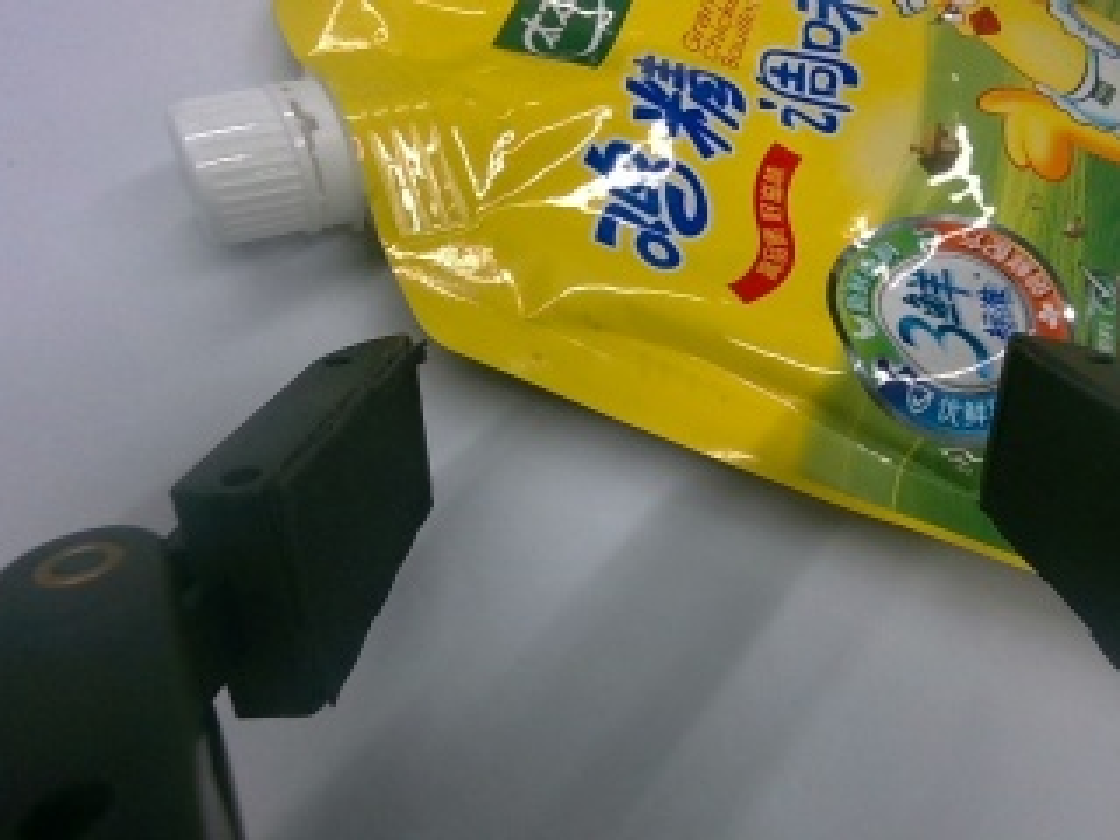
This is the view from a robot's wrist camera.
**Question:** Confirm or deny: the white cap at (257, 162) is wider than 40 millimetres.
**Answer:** No.

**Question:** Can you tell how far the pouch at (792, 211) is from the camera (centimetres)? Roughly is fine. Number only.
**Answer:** 13

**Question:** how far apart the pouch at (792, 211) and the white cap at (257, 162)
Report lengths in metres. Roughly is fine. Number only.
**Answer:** 0.08

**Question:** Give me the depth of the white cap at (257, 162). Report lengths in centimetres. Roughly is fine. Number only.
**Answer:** 10

